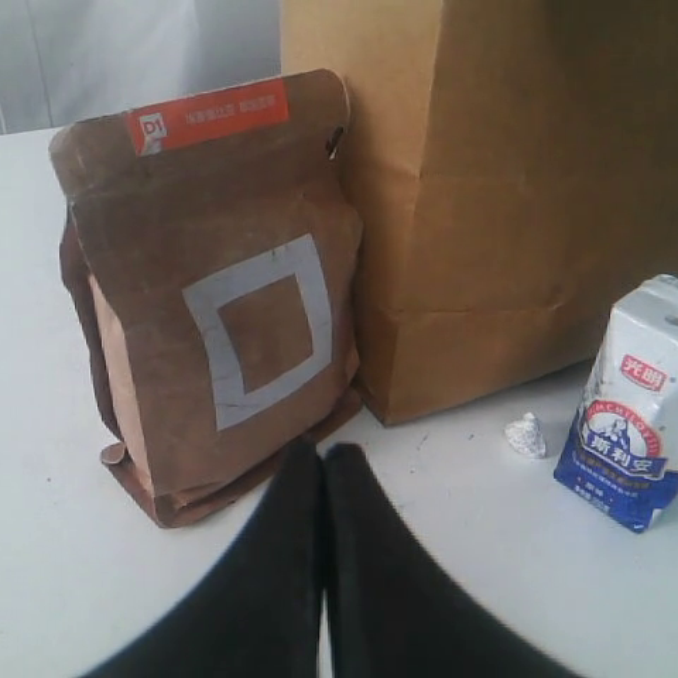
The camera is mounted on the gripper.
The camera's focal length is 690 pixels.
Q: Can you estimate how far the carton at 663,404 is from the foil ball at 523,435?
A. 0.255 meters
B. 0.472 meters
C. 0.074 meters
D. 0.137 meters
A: C.
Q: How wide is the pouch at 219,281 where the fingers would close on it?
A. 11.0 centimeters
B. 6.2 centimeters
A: A.
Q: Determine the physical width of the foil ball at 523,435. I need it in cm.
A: 1.6 centimeters
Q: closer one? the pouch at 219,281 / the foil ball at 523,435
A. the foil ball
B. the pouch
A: B.
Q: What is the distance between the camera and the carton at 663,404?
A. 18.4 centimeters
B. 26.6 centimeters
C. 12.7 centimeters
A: B.
